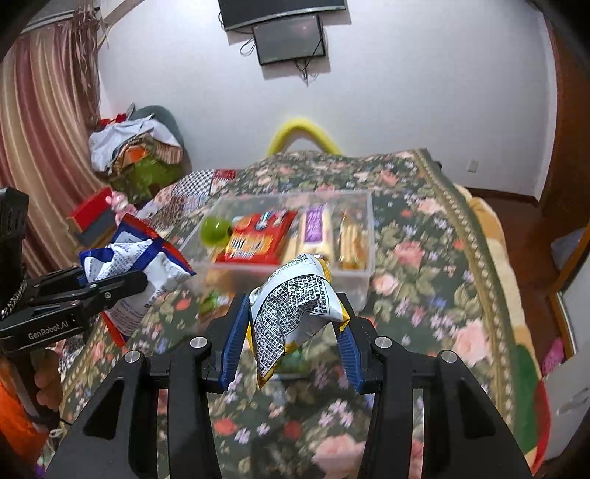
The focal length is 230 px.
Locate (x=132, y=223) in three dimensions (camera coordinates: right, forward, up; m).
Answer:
(-0.134, 0.164, 0.018)

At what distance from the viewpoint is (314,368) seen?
204mm

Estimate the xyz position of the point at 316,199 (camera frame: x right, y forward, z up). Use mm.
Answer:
(43, 342, 69)

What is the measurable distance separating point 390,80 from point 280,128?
2.587ft

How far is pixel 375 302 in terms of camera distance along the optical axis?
25.4 centimetres

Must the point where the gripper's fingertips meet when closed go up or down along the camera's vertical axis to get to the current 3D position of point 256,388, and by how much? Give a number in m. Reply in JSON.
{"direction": "down", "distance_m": 0.108}

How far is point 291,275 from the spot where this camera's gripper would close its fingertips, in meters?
0.030

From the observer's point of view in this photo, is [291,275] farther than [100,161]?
No

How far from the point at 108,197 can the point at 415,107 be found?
1789 mm

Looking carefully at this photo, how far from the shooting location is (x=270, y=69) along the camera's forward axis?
109.8 centimetres

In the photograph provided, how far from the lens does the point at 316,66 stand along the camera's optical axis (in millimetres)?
1045

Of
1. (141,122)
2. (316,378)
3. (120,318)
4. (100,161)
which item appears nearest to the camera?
(120,318)

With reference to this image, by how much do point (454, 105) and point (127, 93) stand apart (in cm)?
248.7

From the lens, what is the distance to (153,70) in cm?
112.8

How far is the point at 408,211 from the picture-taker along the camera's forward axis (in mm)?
374

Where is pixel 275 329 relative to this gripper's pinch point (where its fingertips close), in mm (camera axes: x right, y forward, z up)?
(-7, -29, -3)

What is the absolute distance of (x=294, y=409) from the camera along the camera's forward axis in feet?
0.567

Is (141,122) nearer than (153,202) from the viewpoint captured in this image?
No

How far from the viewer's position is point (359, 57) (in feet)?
3.095

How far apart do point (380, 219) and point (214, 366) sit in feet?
1.197

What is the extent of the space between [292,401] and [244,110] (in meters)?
1.568

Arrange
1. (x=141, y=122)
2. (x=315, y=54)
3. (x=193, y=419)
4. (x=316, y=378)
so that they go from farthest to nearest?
(x=141, y=122), (x=315, y=54), (x=316, y=378), (x=193, y=419)

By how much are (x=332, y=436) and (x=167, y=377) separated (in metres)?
0.168

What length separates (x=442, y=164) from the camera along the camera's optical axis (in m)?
1.257

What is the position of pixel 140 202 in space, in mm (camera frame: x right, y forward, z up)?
(-1077, 1394, 310)

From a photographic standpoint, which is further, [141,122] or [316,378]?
[141,122]

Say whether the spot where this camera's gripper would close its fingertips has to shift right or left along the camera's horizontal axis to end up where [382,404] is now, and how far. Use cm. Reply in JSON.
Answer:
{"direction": "right", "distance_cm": 2.5}
